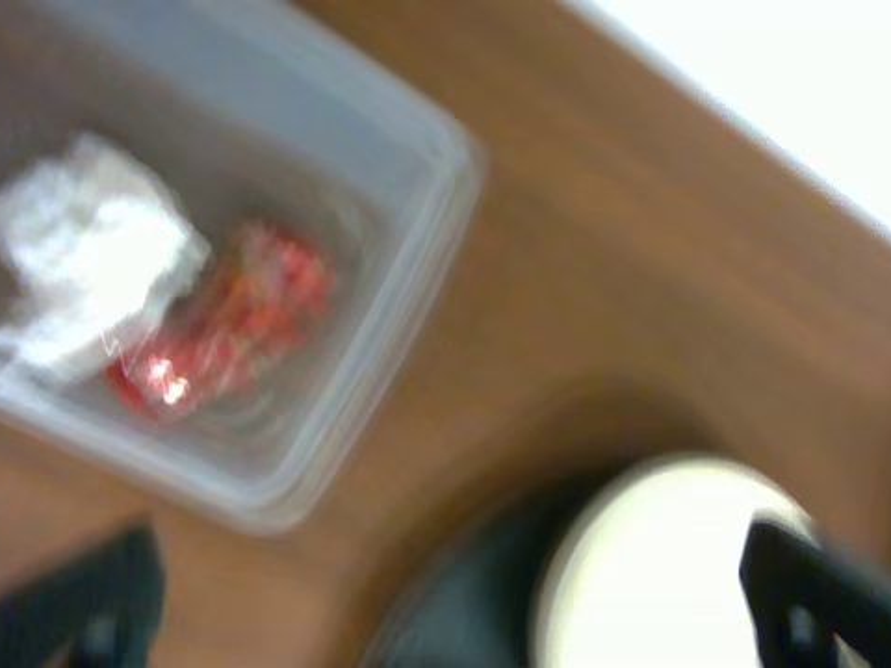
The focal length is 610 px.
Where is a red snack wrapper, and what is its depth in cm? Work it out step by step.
Position in the image: (245, 316)
Edges: (149, 413), (310, 245)
Size in pixels = √((310 − 149)² + (413 − 245)²) = 233 px
Actual size ≈ 12.2 cm
Distance from the camera = focal length × actual size ÷ size in pixels = 610 × 12.2 ÷ 233 = 31.9 cm
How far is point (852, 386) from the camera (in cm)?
45.8
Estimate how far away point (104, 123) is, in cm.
31.5
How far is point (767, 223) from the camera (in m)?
0.46
